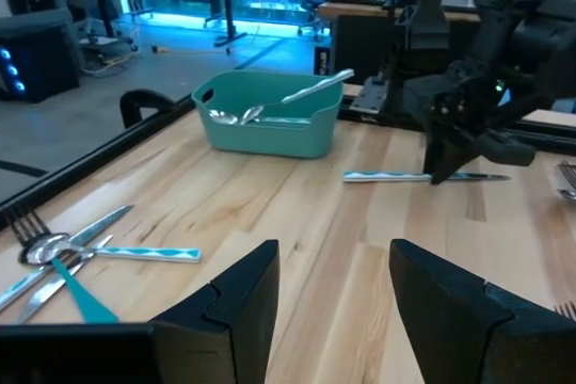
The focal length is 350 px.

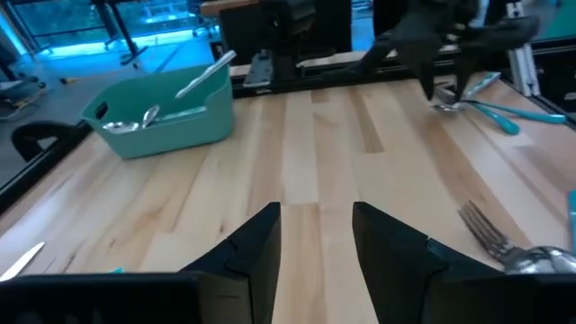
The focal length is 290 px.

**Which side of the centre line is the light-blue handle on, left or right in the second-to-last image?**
Left

